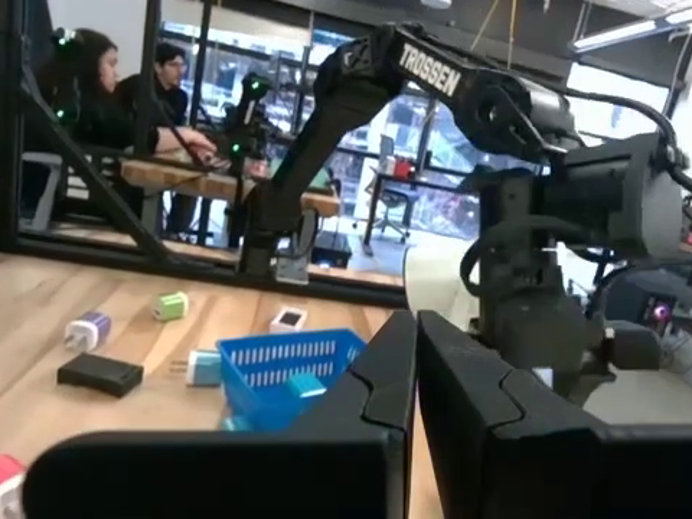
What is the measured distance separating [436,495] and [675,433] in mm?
395

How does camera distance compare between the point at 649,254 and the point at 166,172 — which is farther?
the point at 166,172

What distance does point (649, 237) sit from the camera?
25.3 centimetres

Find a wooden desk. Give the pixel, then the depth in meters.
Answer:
(195,176), 1.678 meters

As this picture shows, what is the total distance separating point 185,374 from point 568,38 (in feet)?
14.678

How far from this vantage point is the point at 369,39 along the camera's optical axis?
1.568ft

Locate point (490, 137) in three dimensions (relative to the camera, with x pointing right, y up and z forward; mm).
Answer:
(103, 86, 324)

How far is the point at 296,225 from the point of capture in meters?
0.724

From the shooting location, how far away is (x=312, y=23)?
3710 millimetres

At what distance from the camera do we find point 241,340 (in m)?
0.463

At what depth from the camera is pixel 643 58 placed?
3850mm

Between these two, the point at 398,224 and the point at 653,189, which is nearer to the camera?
the point at 653,189

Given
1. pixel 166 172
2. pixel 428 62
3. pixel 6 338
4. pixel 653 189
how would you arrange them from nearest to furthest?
pixel 653 189 < pixel 428 62 < pixel 6 338 < pixel 166 172

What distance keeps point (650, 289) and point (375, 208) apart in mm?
2201

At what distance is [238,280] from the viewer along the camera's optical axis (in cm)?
74.4

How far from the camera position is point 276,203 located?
26.97 inches

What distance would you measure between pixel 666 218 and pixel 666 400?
2.799 m

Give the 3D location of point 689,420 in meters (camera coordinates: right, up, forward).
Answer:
(1.760, -0.824, 2.260)
